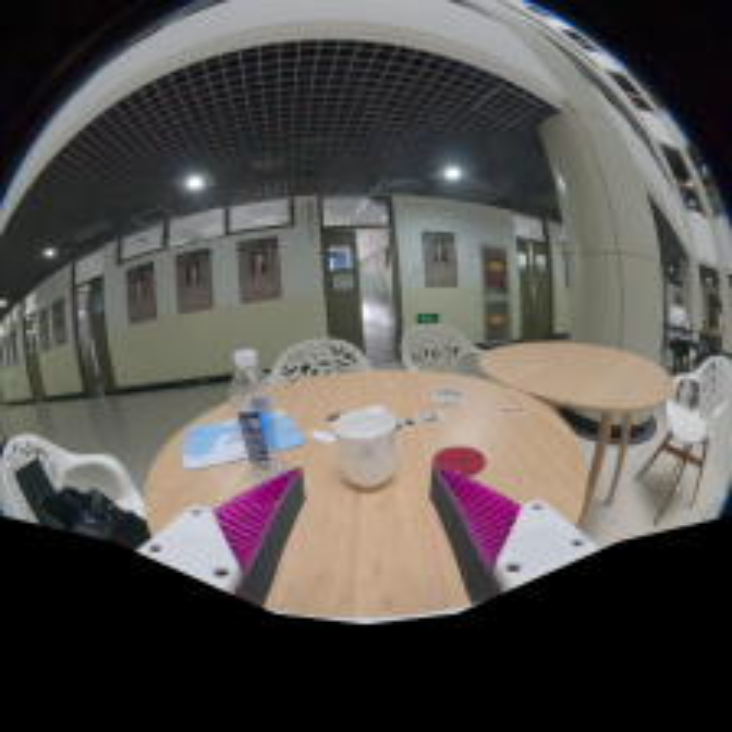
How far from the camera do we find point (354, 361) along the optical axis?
1.612 m

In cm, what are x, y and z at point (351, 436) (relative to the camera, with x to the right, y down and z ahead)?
(-2.2, 10.4, 41.1)

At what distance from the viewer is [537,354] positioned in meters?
1.103

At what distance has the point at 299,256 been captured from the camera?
3.821m

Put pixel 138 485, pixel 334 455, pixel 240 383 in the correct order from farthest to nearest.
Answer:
pixel 138 485 → pixel 334 455 → pixel 240 383

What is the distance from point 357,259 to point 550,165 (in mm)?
3145

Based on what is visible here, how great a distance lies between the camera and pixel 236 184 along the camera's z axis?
263.9 centimetres

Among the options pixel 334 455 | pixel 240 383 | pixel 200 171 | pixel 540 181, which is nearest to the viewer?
pixel 240 383

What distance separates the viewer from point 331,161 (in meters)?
2.542

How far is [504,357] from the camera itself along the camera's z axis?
1.092 metres

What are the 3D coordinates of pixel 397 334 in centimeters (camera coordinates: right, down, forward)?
(48.5, -47.7, 451.9)

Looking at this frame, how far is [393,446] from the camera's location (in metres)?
0.394

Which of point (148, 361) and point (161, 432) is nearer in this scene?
point (161, 432)

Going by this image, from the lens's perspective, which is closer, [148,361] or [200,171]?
[200,171]

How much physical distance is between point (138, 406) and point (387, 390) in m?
3.950

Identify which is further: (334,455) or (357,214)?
(357,214)

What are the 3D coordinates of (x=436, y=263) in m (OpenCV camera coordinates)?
(1.140, -1.666, 4.383)

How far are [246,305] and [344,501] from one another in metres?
3.951

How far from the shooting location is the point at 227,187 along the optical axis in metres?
2.656

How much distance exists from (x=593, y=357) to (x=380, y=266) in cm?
377.8

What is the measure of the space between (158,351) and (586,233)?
17.487 ft

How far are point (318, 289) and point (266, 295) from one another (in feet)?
2.509

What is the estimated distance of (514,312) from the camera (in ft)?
16.277
